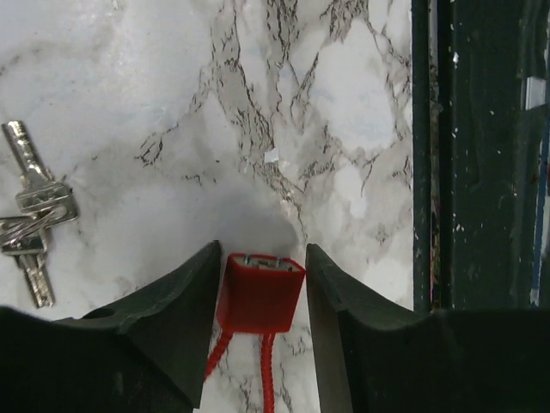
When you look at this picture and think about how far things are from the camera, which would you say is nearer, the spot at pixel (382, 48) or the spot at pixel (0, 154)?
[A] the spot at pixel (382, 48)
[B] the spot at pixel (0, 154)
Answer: B
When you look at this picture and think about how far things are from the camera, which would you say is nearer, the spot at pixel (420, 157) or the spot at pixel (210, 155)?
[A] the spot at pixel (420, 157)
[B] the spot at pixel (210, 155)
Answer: B
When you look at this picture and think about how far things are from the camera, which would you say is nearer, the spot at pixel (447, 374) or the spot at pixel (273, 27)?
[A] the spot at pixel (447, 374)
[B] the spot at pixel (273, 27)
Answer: A
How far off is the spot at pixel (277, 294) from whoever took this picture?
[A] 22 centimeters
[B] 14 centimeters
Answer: B
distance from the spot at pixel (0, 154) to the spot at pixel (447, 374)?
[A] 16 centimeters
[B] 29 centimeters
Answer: A
